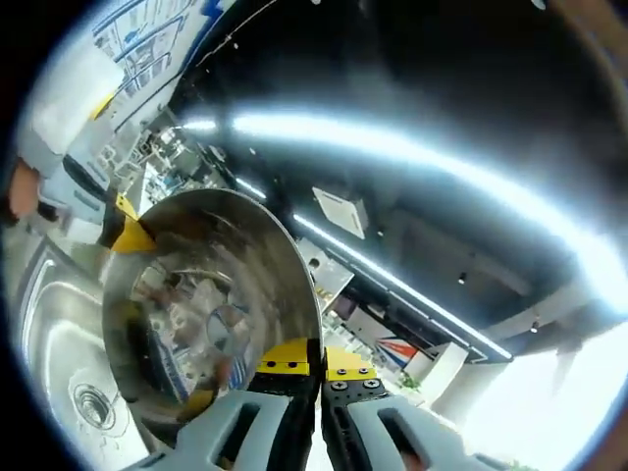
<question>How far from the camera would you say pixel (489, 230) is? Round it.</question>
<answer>1.91 metres.</answer>
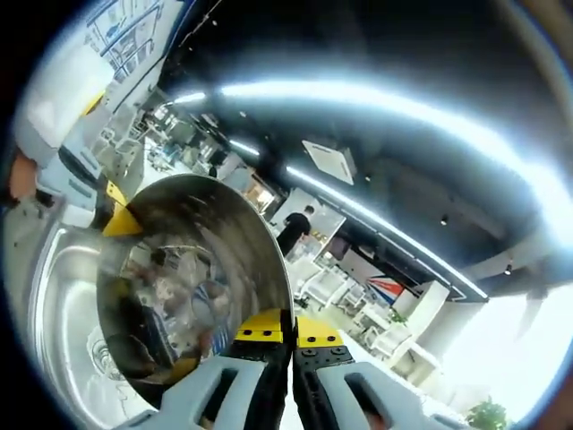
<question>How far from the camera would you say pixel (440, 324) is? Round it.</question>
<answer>3.69 metres.</answer>
